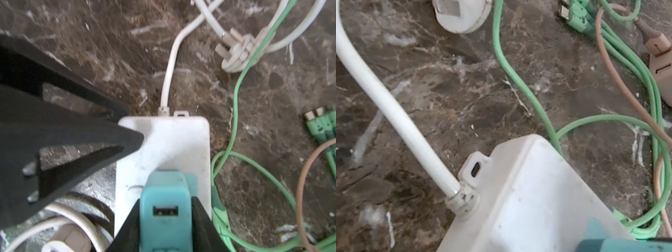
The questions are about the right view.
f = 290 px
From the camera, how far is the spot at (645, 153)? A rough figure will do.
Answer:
The estimated depth of the spot at (645, 153) from the camera is 23 centimetres.
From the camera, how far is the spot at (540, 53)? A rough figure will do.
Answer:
The estimated depth of the spot at (540, 53) from the camera is 19 centimetres.
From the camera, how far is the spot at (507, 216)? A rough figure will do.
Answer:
The estimated depth of the spot at (507, 216) from the camera is 10 centimetres.
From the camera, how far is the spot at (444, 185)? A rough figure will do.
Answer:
The estimated depth of the spot at (444, 185) from the camera is 11 centimetres.
